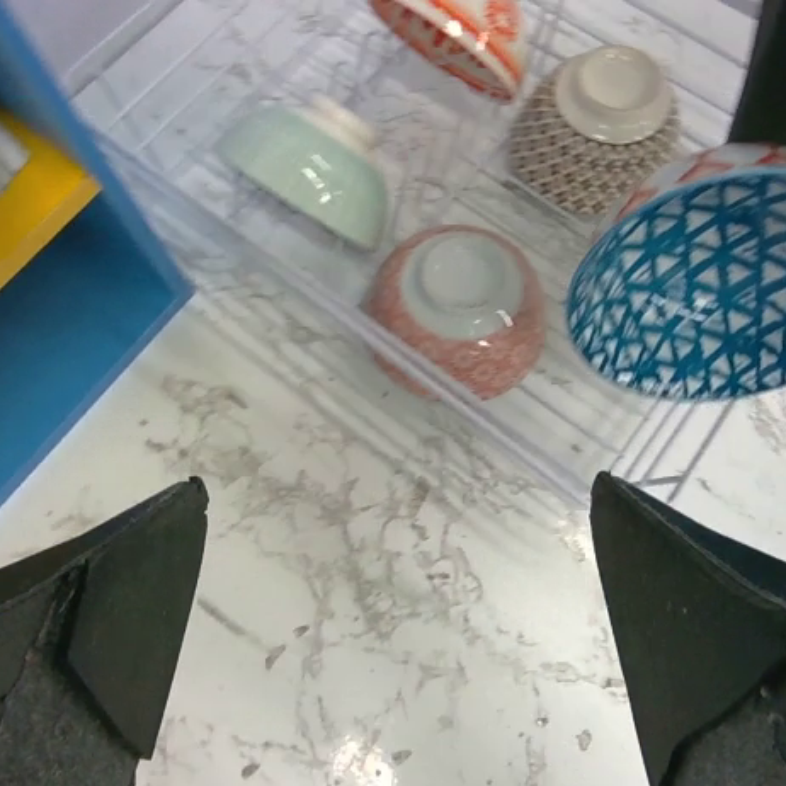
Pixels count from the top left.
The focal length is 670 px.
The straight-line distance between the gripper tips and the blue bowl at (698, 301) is 0.178 metres.
